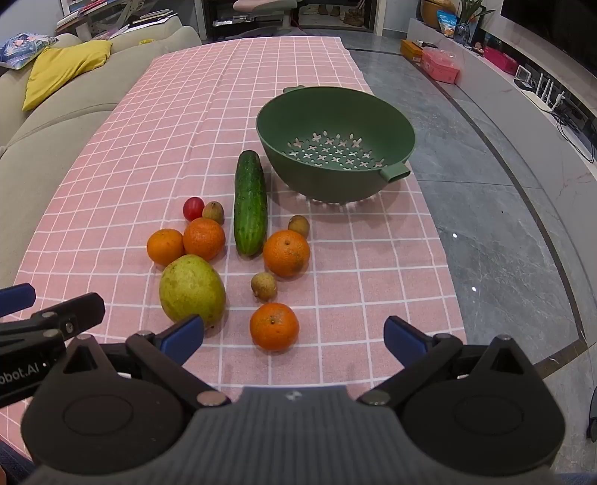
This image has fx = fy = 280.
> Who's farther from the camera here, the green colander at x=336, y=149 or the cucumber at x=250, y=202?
The green colander.
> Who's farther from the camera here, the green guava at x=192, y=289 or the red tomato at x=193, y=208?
The red tomato.
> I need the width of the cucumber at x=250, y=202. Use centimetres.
3.8cm.
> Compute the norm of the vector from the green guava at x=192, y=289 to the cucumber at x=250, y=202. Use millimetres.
124mm.
